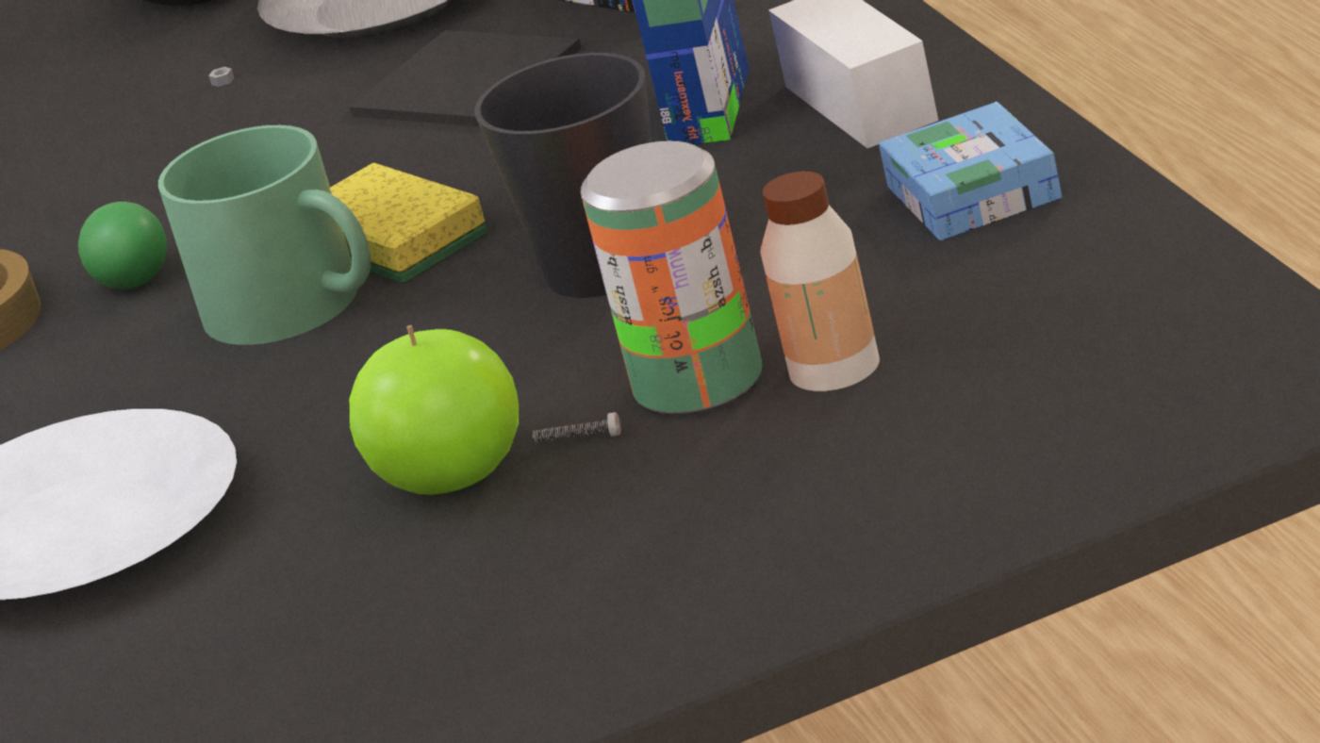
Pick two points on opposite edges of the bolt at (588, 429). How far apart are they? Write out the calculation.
Real size ~ 4.4 cm
Edges: (534, 440), (620, 423)
Apparent size = sqrt((620 - 534)**2 + (440 - 423)**2) = 88 px
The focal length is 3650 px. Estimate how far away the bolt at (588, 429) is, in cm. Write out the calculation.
Depth = focal length * real size / apparent size = 3650 * 4.4 / 88 = 182.5 cm
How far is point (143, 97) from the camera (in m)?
2.297
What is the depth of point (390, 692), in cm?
163.6
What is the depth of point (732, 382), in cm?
178.6
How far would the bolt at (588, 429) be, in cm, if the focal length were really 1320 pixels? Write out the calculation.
Depth = focal length * real size / apparent size = 1320 * 4.4 / 88 = 66.0 cm
